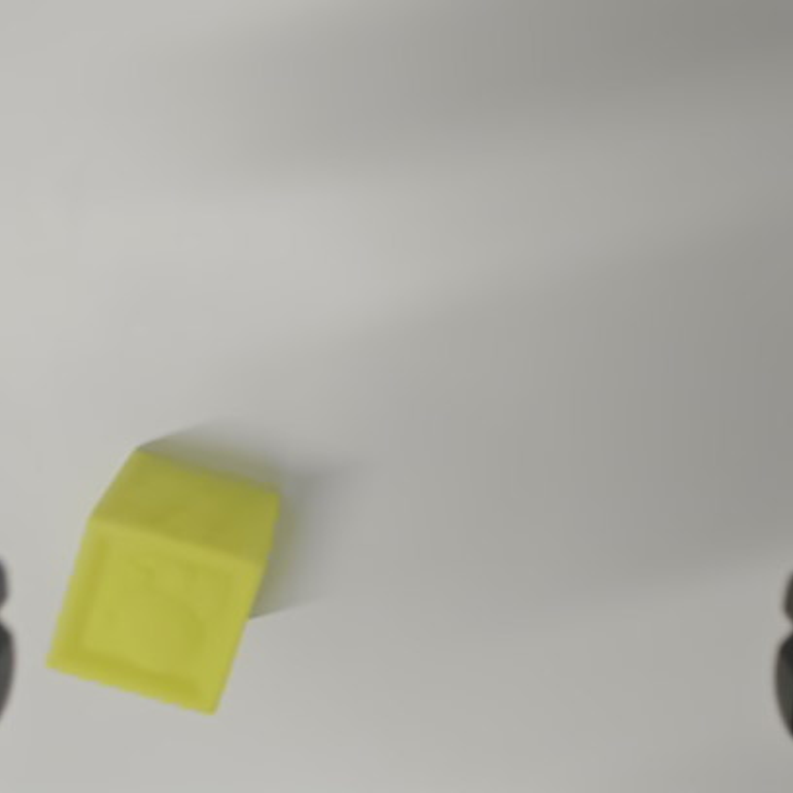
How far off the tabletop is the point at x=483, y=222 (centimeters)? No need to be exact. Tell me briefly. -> It's 0 centimetres up.
